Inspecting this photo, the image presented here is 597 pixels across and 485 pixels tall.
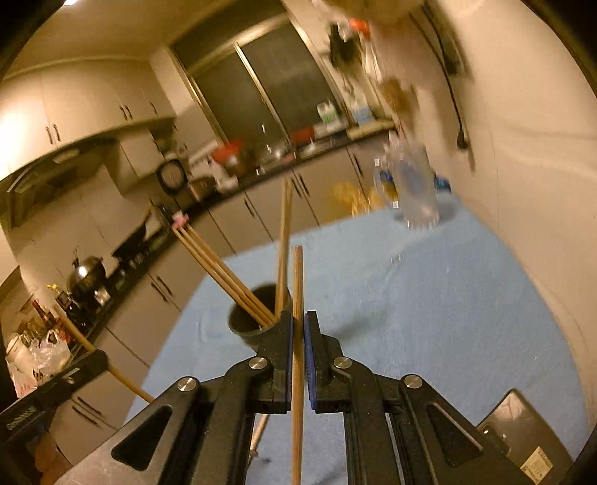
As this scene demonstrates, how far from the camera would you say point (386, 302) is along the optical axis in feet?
0.989

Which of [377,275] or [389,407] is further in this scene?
[377,275]

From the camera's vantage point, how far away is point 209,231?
1.582 m

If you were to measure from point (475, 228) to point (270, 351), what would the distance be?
16.42 inches

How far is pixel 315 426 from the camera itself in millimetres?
199

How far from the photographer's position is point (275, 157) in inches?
73.82

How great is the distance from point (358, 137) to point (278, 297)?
1.250 metres

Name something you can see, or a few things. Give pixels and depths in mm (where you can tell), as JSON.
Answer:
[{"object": "clear jug", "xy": [416, 187]}, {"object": "cup", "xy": [243, 321], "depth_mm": 264}, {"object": "counter", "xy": [257, 180], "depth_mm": 1447}, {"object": "cloth", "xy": [429, 299], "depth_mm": 267}]

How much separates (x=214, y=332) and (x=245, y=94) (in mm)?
2002

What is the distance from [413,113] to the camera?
0.718 metres

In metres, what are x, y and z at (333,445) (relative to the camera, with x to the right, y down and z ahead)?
(0.040, 0.191, 0.172)

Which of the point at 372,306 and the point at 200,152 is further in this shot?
the point at 200,152

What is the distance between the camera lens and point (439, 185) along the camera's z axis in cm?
70.7

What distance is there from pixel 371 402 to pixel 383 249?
14.78 inches

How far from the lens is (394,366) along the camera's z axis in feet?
0.723

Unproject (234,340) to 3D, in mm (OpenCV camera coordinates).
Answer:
(-106, 145, 375)

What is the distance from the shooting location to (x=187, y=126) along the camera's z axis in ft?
5.632

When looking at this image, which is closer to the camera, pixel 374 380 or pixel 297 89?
pixel 374 380
